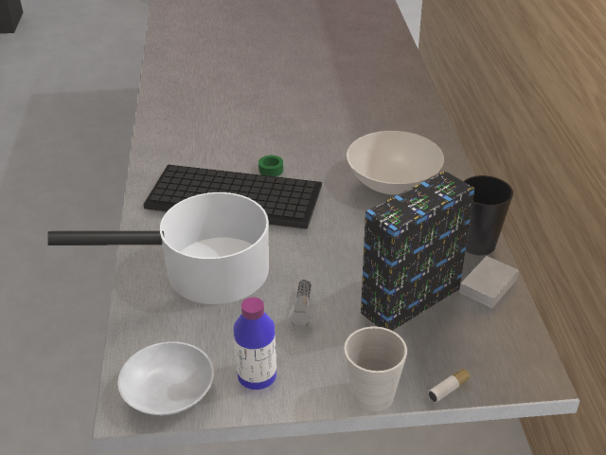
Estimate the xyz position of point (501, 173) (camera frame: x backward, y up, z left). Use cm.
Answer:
(-190.7, 12.5, -46.3)

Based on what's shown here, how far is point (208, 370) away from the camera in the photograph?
113.9 cm

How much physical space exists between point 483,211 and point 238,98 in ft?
2.312

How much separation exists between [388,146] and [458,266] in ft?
1.273

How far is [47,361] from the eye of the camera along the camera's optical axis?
2048 millimetres

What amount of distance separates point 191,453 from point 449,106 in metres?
1.197

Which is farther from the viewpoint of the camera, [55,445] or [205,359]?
[55,445]

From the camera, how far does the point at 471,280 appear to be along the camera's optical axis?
1283mm

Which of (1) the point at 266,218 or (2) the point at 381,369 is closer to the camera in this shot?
(2) the point at 381,369

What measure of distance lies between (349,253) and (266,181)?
0.784 ft

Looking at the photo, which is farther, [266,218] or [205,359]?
[266,218]

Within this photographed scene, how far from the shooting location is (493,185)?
4.432 feet

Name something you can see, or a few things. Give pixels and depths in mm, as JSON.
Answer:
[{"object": "bowl", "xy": [166, 378], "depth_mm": 1152}, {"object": "battery", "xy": [449, 385], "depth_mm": 1120}]

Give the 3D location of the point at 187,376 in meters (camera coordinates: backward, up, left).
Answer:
(-1.154, -0.211, 0.164)

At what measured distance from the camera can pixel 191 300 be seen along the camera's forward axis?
1.282 m

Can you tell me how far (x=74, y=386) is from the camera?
1984 millimetres

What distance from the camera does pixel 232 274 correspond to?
4.081 feet

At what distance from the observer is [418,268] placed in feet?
3.896
